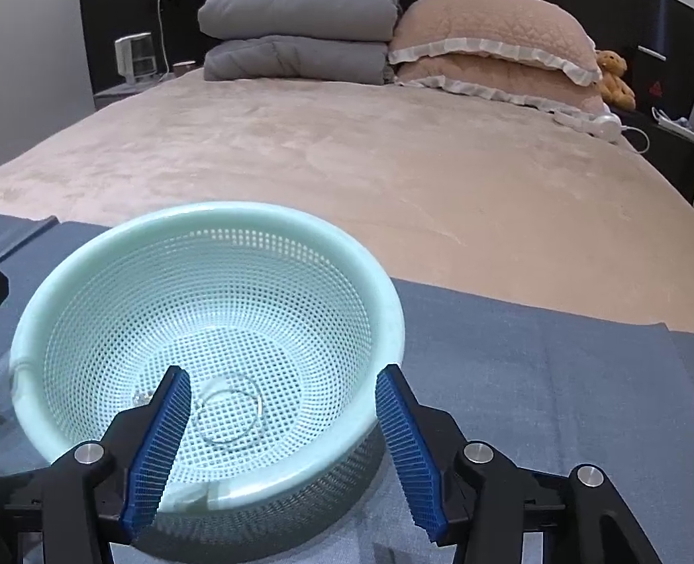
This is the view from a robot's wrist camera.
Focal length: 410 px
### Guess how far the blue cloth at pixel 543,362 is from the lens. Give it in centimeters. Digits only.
28.1

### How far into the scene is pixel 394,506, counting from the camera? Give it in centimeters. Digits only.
19.7

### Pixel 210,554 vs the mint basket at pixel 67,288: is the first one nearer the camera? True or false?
True.

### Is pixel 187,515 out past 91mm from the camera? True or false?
True.

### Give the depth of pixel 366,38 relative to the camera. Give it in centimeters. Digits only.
106.3

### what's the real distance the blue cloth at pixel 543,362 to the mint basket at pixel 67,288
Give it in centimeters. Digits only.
33.4

